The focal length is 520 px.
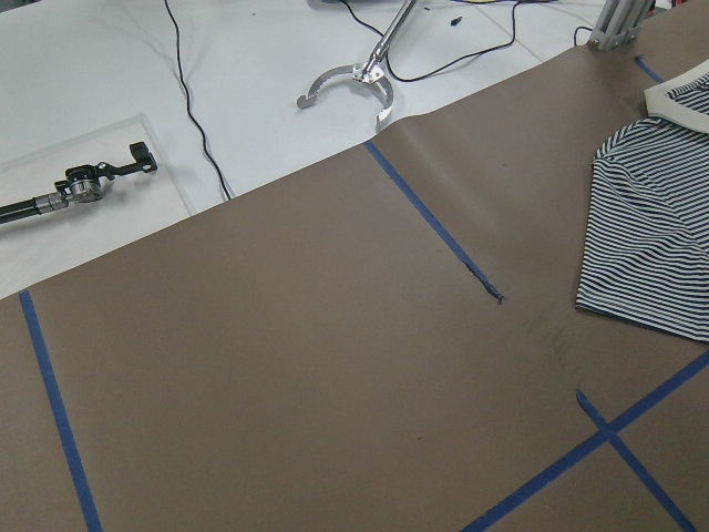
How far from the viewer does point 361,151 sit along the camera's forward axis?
2.014 ft

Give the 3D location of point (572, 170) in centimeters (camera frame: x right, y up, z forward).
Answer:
(25.4, 11.6, 60.3)

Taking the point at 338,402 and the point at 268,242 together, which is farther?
the point at 268,242

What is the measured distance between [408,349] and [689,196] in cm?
37.9

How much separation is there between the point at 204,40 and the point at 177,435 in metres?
0.697

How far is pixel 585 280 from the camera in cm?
52.3

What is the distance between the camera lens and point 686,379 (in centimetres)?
47.3

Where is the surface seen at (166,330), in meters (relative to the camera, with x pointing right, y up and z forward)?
(-0.180, -0.059, 0.494)

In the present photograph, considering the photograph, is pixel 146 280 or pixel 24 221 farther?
pixel 24 221

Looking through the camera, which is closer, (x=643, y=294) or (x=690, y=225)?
(x=643, y=294)

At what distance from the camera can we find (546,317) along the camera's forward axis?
19.85 inches

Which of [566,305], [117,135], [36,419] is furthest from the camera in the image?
[117,135]

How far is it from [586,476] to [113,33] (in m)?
0.956

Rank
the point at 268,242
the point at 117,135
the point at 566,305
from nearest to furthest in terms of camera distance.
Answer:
the point at 566,305, the point at 268,242, the point at 117,135

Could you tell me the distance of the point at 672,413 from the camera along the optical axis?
456 millimetres

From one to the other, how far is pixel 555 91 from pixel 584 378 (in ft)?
1.281

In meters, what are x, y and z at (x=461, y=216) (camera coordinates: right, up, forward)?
(0.117, 0.058, 0.566)

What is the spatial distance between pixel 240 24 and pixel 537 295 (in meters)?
0.709

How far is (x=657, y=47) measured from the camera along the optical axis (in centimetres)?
72.2

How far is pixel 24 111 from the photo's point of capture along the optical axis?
0.787 meters

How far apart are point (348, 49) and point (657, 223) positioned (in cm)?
56.2

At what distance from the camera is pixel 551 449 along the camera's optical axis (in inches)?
17.34

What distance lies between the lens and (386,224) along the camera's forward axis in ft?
1.839
